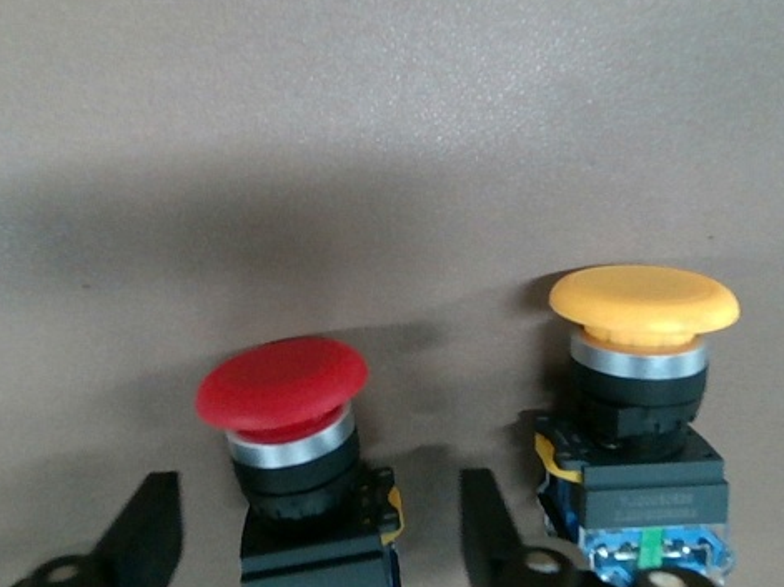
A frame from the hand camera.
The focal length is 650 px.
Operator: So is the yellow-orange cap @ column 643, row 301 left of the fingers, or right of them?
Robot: right
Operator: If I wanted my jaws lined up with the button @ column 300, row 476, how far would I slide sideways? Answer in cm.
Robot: left 0.3 cm
